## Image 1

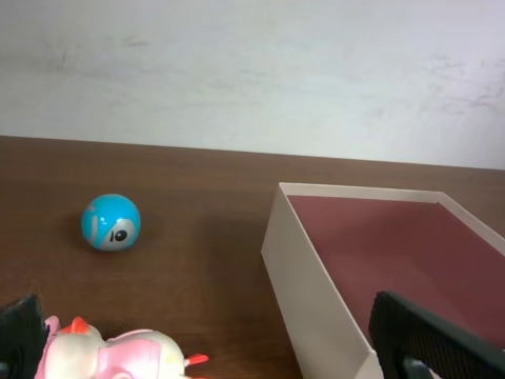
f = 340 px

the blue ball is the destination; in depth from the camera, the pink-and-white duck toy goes farther
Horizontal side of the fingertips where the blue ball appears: left
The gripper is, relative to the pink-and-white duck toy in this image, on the right.
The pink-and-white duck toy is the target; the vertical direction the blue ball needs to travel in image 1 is down.
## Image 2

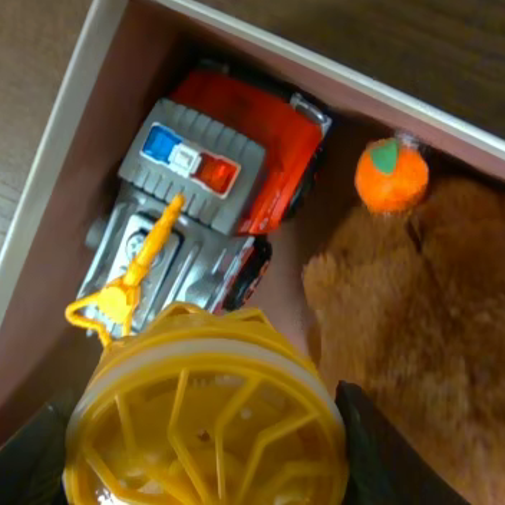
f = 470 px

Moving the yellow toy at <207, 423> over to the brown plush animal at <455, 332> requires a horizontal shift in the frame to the right.
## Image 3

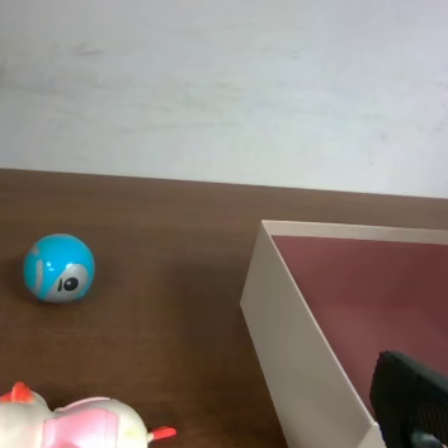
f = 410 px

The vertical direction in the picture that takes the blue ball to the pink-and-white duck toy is down.
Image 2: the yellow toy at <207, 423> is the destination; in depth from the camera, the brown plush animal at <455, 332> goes closer
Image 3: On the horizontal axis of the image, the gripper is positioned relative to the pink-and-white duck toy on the right.
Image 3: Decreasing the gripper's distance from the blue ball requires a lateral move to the left.
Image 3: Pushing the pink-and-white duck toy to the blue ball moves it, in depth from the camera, farther
